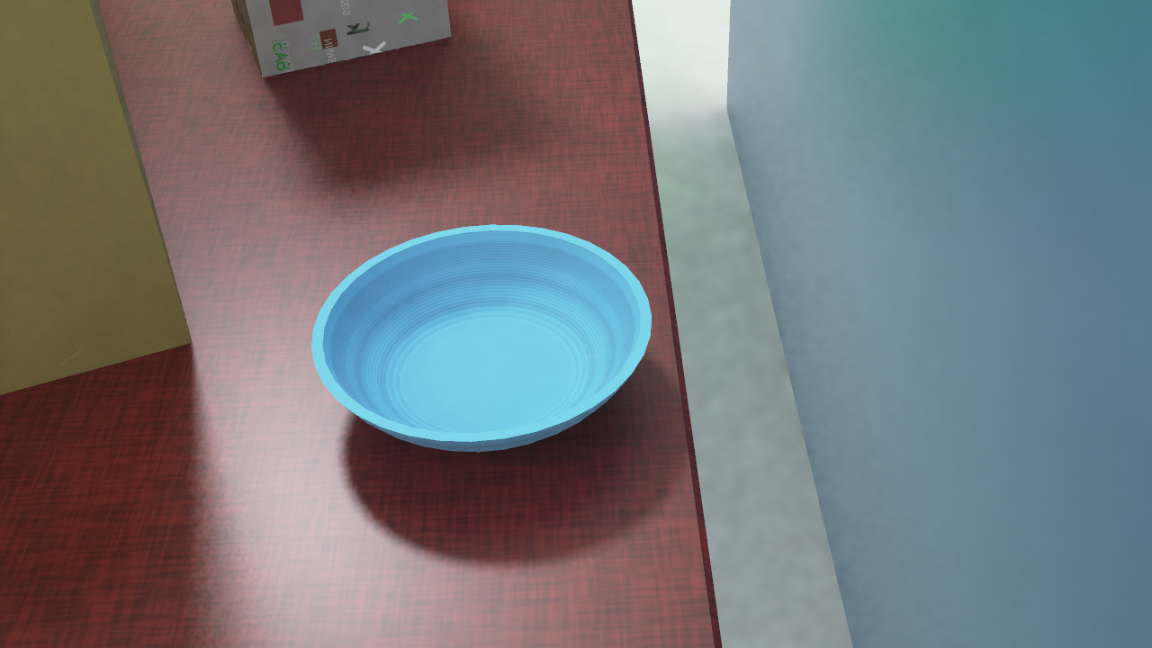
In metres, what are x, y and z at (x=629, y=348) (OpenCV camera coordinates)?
(0.014, 0.007, 0.348)

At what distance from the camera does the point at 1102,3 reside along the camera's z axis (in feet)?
1.748

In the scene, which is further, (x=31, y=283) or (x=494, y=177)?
(x=494, y=177)

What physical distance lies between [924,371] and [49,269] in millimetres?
613

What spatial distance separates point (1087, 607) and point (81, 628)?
44.7 cm

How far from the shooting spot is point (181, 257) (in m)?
0.420

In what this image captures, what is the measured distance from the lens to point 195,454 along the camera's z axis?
0.349m

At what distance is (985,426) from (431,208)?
0.405m

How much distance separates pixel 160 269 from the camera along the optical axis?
1.206 ft

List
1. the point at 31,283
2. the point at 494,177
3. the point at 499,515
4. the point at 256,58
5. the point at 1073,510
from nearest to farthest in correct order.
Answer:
1. the point at 499,515
2. the point at 31,283
3. the point at 494,177
4. the point at 256,58
5. the point at 1073,510

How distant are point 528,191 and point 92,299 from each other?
14.8 cm

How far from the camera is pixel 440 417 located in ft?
1.150

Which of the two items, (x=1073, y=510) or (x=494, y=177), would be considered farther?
(x=1073, y=510)

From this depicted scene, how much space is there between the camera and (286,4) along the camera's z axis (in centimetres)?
49.7

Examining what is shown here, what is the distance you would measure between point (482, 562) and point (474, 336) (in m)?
0.082

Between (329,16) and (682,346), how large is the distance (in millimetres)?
974

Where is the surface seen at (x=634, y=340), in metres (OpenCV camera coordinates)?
(0.016, 0.004, 0.346)

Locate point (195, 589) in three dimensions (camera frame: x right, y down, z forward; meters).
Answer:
(-0.092, 0.064, 0.313)

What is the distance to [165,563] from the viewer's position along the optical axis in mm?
320

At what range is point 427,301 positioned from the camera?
0.382 meters

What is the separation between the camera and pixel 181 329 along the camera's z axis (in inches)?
15.04

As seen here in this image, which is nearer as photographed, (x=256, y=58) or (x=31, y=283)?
(x=31, y=283)

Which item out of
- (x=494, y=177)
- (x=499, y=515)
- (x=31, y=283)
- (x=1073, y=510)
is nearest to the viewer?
(x=499, y=515)
